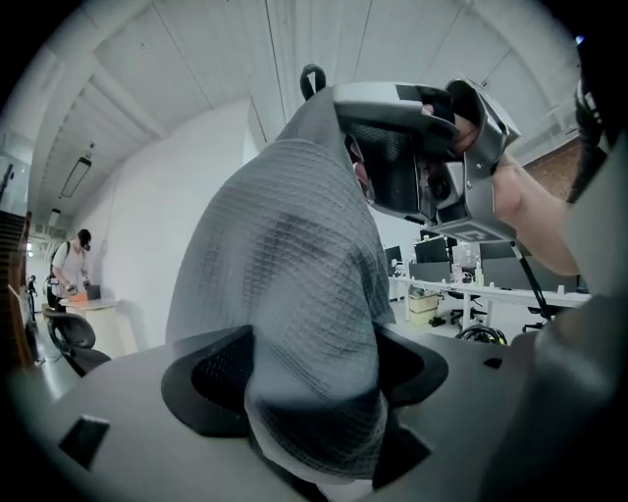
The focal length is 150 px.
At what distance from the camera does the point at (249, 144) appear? approx. 3.6 ft
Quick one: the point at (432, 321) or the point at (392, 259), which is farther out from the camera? the point at (392, 259)
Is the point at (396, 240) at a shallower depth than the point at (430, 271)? no
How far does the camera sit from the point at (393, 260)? approx. 8.6 ft
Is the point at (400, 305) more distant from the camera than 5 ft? yes
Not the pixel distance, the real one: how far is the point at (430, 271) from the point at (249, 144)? approx. 8.2 ft
